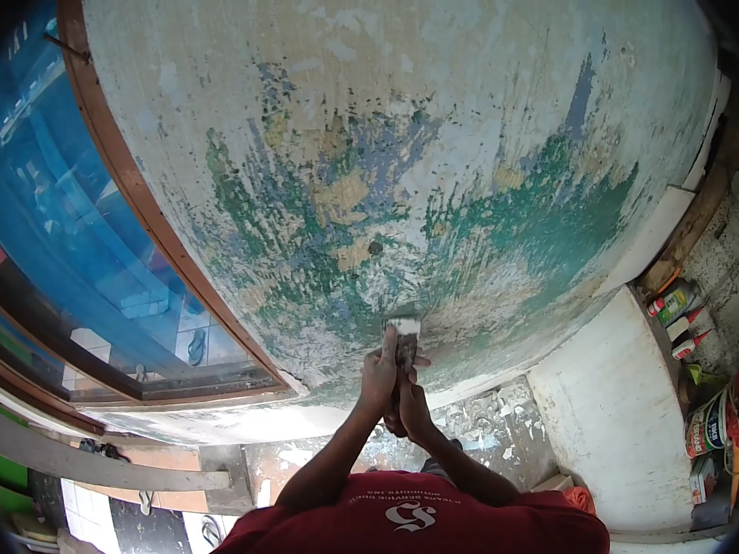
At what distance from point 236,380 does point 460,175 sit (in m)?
0.659

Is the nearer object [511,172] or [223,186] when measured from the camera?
[223,186]

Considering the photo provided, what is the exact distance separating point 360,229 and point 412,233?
0.058 meters

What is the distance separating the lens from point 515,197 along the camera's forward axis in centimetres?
28.2

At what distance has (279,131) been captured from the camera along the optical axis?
17.6 centimetres

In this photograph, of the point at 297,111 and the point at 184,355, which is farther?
the point at 184,355

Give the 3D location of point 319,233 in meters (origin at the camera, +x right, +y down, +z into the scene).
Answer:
(-0.047, -0.041, 0.264)

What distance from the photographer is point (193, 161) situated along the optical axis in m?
0.169

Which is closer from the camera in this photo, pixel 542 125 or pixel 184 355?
pixel 542 125

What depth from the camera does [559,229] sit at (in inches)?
13.69

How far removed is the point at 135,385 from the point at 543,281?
1.048 meters

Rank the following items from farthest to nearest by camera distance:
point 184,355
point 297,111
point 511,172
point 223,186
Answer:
point 184,355 → point 511,172 → point 223,186 → point 297,111

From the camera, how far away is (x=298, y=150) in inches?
7.61

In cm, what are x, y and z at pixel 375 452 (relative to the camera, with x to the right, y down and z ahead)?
(3.3, 88.8, 124.0)

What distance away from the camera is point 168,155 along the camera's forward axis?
0.513 ft

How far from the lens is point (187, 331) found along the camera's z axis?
5.796 feet

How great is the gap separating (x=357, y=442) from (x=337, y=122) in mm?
394

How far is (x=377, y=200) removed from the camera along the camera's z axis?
0.250 meters

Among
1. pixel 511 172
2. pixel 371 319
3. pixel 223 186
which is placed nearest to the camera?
pixel 223 186

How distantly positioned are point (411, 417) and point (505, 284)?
0.854ft

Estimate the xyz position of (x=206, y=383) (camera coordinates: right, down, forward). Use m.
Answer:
(-0.420, 0.270, 0.606)

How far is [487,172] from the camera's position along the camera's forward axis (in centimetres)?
24.9

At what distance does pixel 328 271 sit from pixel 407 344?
185 millimetres
